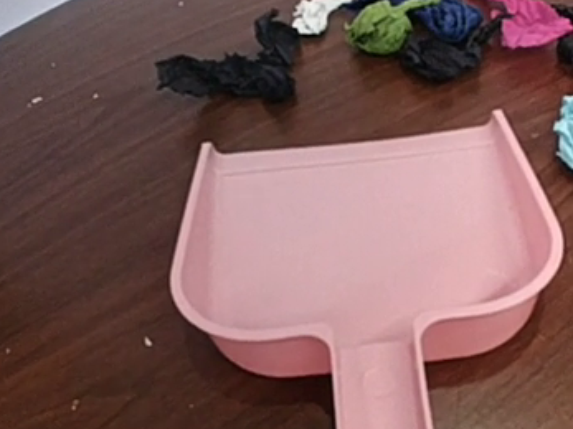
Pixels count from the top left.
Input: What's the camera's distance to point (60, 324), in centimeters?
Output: 22.9 centimeters
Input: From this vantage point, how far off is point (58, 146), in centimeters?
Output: 32.2 centimeters
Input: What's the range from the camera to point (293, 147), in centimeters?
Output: 27.6 centimeters
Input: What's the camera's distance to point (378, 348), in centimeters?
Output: 15.6 centimeters
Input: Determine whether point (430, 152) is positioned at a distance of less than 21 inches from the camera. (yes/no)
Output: Yes
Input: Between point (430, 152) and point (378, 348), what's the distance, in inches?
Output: 4.9 inches
